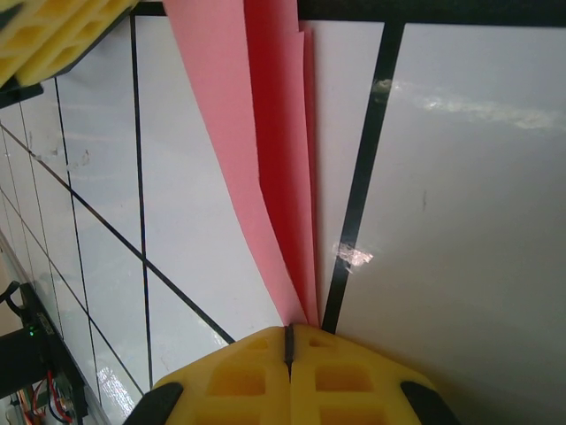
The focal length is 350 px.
Input: what depth is the spot at <394, 123> at
Roughly is fine. Spell it out.
Output: six centimetres
Input: camera to the spot at <381, 148> distance pls
Roughly is fine. Spell it out.
Output: seven centimetres
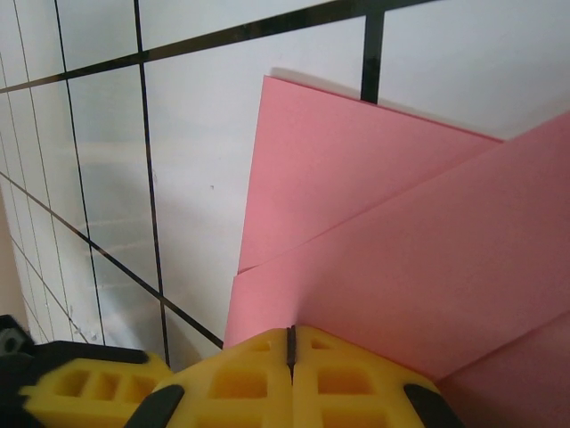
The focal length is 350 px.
Input: what depth is the spot at <105, 316> at
Roughly is fine. Spell it out.
Output: twenty-three centimetres
Input: camera to the spot at <511, 94> distance pls
Roughly is fine. Spell it out.
Output: five centimetres
